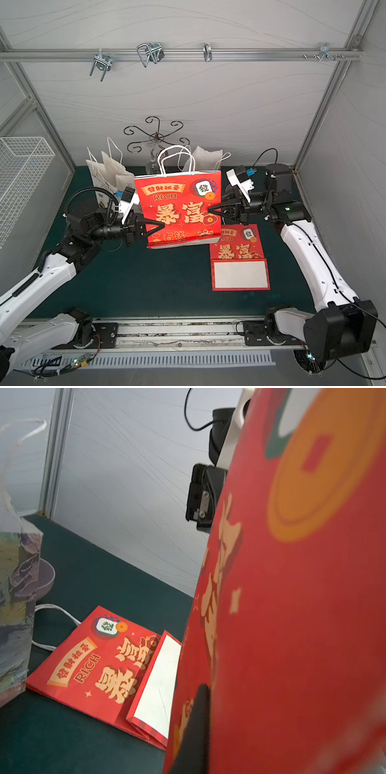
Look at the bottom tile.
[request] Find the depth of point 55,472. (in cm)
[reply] 71.4
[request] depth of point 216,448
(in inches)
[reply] 12.0
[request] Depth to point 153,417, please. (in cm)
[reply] 61.5
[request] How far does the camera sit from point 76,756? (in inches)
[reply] 12.8
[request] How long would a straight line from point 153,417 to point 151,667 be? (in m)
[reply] 0.626
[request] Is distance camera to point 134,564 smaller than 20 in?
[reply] No.
